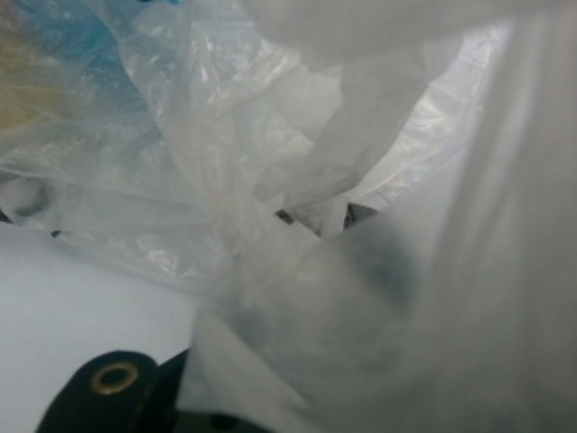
(1) So how far away from us is pixel <29, 253> in this picture? Roughly is fine. Tell me briefly.
Solution: I'd say 5 in.
(2) Taking depth into account, what's the distance between pixel <375, 186> and pixel <29, 253>? Roughly is fine. Tell me briefly.
Solution: Somewhere around 5 in.
(3) Pick the farther one: pixel <22, 368> or pixel <538, 165>. Tell me briefly.
Solution: Pixel <538, 165>, it's more distant.
(4) Quick check: how far is pixel <478, 248> from pixel <22, 368>? Roughly is fine. Tell me briefly.
Solution: 5 in
(5) Camera distance of pixel <174, 282>? Roughly is fine. Tell me briefly.
Solution: Estimated at 5 in.
